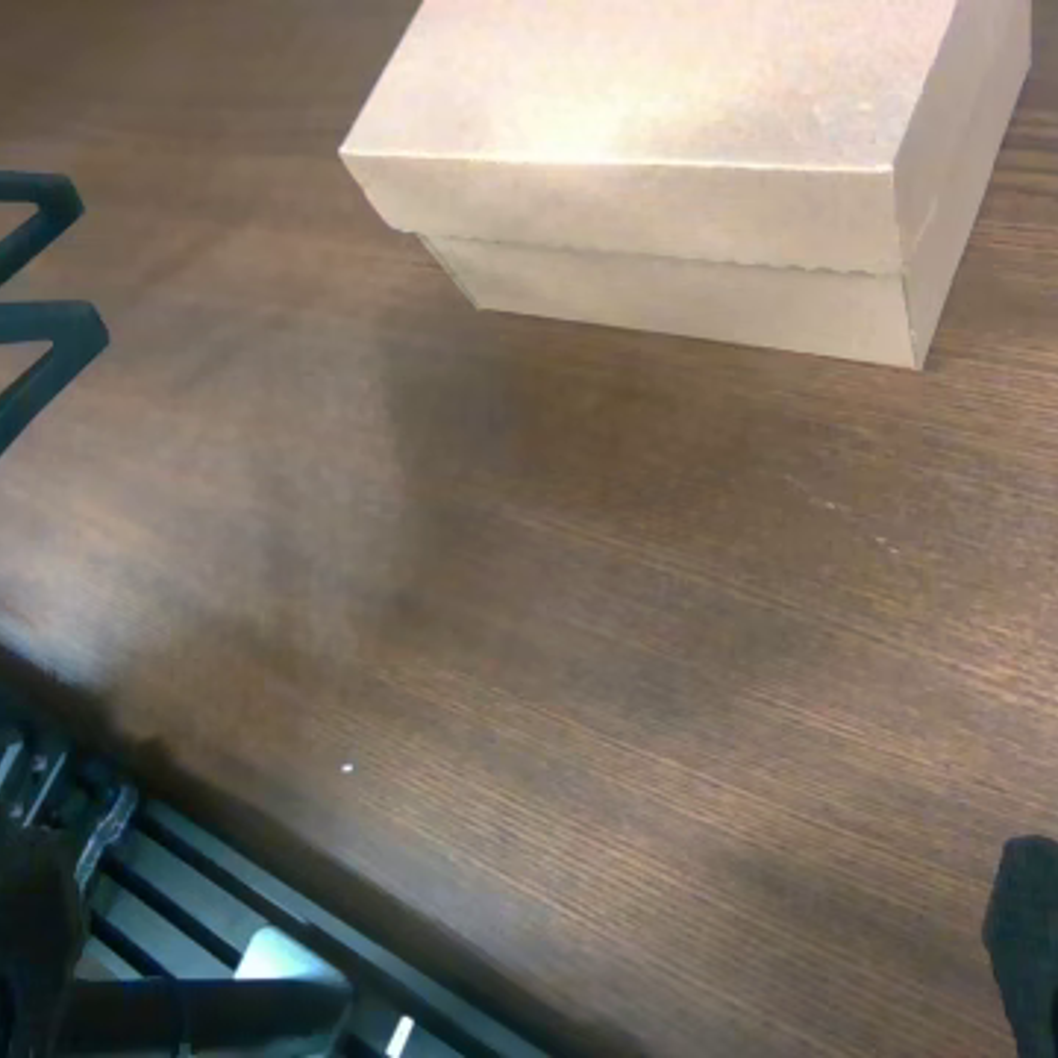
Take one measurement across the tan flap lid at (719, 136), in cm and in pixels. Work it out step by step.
Actual span ≈ 20.1 cm
Edges: (351, 136), (959, 136)
Span in pixels = 959 - 351 = 608 px
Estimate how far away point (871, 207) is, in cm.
25.7
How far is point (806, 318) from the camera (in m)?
0.32
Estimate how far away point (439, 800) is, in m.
0.34
